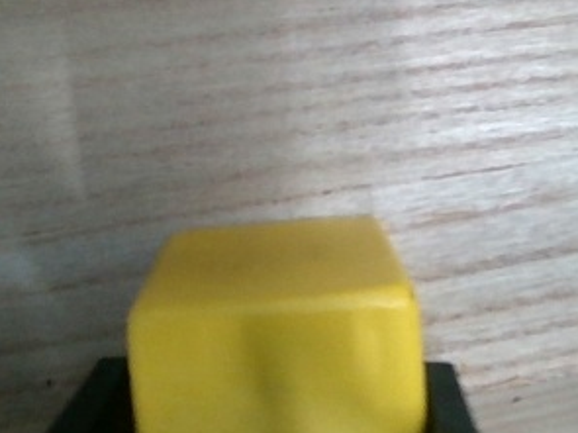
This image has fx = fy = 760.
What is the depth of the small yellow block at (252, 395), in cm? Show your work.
True size ~ 4.9 cm
Opposite edges: (136, 408), (425, 377)
Apparent size = sqrt((425 - 136)**2 + (408 - 377)**2) = 291 px
Depth = focal length * true size / apparent size = 760 * 4.9 / 291 = 12.8 cm
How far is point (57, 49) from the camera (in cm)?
16.1
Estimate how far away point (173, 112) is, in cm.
16.6
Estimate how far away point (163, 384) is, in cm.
12.6
